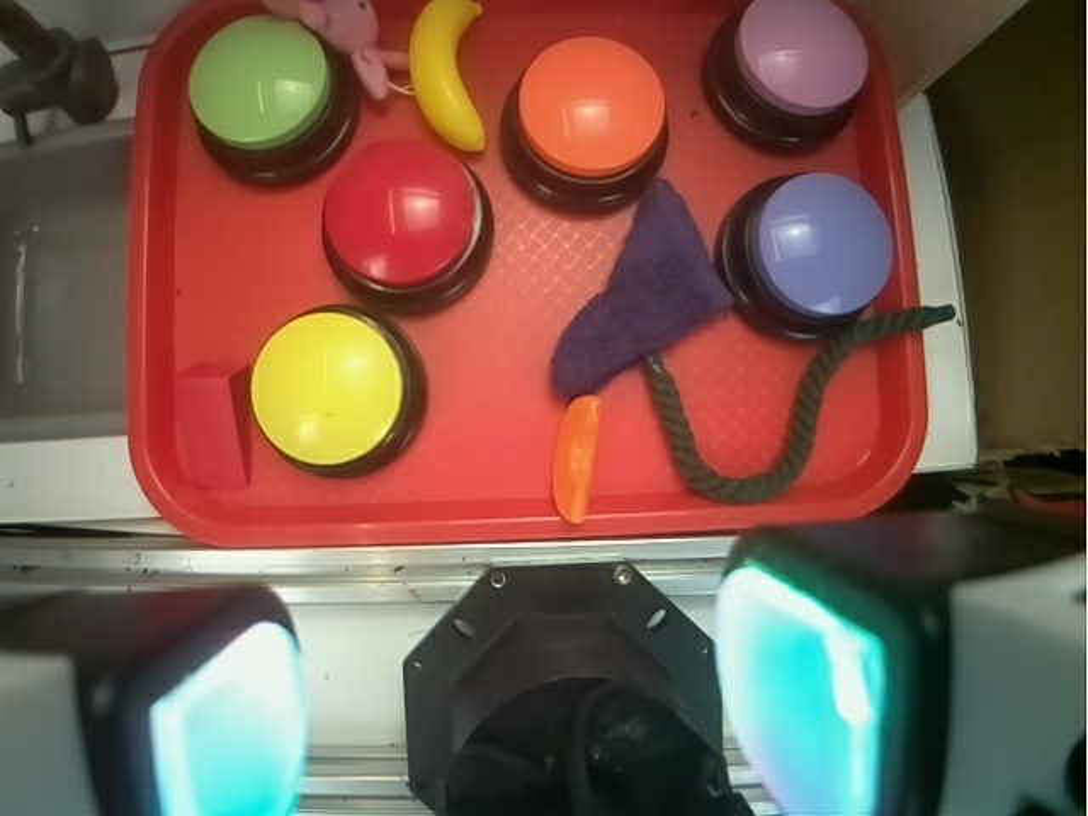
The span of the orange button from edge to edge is 70 millimetres.
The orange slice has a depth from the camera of 270 millimetres.
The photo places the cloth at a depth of 274 millimetres.
